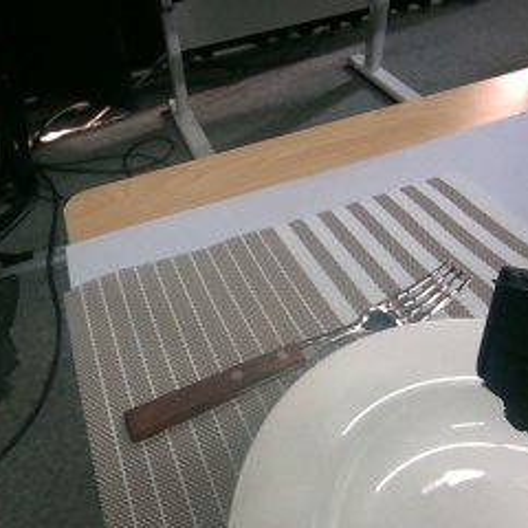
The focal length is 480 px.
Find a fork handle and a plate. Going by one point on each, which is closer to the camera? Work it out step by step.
Fork handle: at (185, 401), depth: about 24.0 cm
Plate: at (390, 447), depth: about 20.2 cm
Comparison: 20.2 < 24.0
Closer to the camera: plate
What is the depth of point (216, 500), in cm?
21.1
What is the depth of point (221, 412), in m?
0.241
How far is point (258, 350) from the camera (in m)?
0.264
